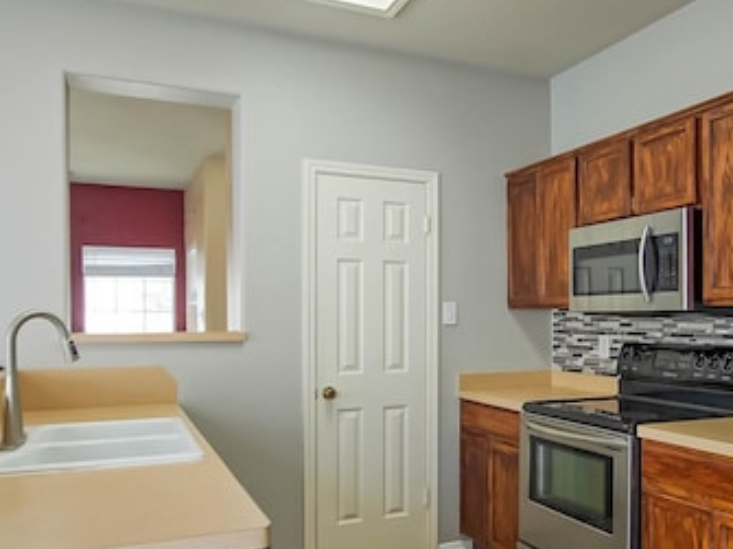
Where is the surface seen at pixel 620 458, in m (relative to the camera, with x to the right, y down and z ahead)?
(0.89, 0.65, 2.53)

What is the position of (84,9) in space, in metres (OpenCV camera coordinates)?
(-1.17, -1.11, 3.37)

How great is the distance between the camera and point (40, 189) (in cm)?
328

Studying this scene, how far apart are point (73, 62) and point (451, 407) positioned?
7.77 ft

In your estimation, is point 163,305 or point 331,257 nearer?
point 331,257

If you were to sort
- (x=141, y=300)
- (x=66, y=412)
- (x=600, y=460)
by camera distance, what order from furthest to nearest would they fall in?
(x=141, y=300)
(x=66, y=412)
(x=600, y=460)

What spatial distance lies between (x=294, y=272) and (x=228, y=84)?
91cm

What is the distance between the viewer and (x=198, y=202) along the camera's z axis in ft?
22.3

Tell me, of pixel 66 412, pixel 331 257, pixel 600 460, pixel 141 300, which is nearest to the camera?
pixel 600 460

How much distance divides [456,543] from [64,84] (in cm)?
286

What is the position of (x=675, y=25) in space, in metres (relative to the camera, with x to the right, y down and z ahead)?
(1.39, -1.12, 3.23)

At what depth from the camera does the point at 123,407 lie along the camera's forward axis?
322 cm

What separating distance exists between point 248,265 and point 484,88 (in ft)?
5.30

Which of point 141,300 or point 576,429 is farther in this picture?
point 141,300

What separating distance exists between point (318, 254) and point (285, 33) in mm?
1059

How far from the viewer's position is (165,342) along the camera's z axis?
11.2 feet

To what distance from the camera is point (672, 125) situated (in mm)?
2803

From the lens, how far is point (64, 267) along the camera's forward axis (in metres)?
3.29

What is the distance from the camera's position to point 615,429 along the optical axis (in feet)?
8.38

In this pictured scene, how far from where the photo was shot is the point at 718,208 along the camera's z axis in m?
2.57

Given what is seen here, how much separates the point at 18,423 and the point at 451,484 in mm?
2257

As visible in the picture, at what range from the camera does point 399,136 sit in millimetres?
3877
